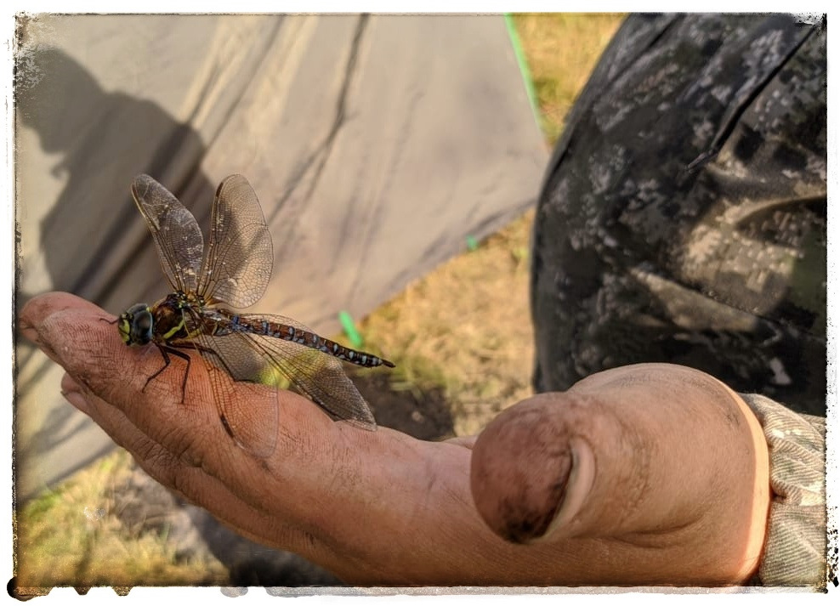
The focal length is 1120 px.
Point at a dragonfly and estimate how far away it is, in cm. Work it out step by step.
Position in the image: (230, 327)
Endpoints: (136, 177), (368, 429)
Size in the image = √((368 - 136)² + (429 - 177)²) = 343 px
Physical size ≈ 7.5 cm
Distance = focal length × physical size / size in the image = 1120 × 7.5 / 343 = 24.5 cm
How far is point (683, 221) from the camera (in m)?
0.252
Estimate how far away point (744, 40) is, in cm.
25.3
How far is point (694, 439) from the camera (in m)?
0.182
